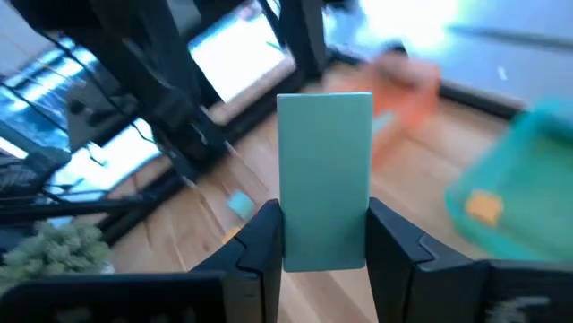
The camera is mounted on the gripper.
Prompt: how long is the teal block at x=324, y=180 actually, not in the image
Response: Estimated 61 mm.

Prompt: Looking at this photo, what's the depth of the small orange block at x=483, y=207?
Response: Approximately 322 mm.

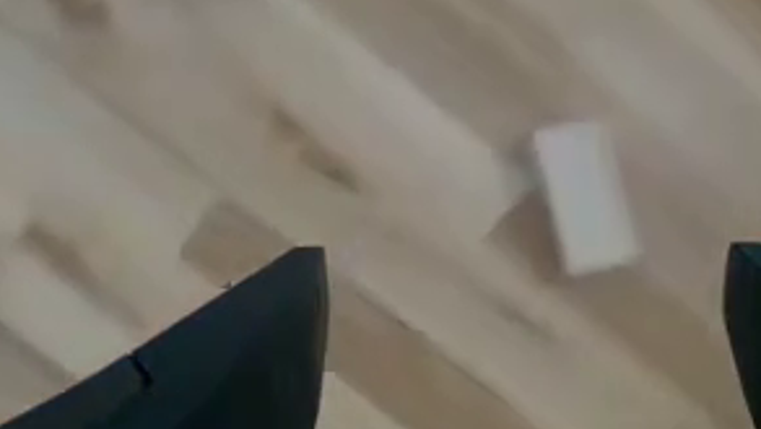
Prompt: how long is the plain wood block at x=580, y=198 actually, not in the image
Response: Estimated 63 mm.

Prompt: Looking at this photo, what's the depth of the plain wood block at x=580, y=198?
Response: Approximately 345 mm.

